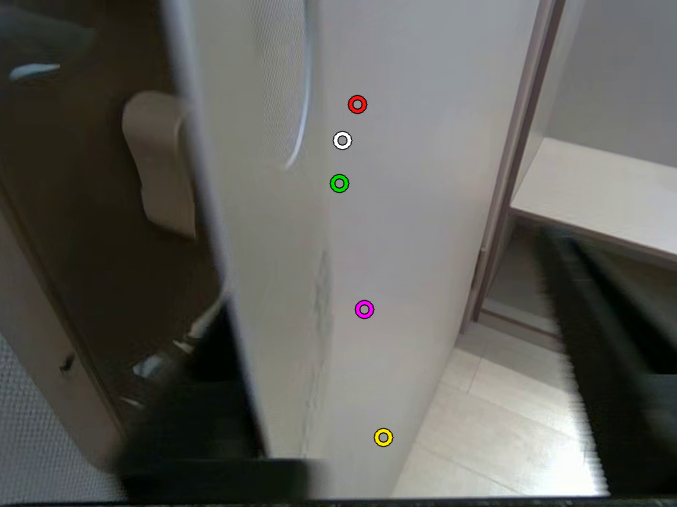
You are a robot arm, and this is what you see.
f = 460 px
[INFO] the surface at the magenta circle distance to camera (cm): 42.2
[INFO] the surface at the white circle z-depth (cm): 27.2
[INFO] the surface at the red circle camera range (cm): 27.6
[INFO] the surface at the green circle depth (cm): 28.8
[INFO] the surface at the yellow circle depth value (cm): 68.9
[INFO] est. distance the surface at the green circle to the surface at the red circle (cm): 4.8
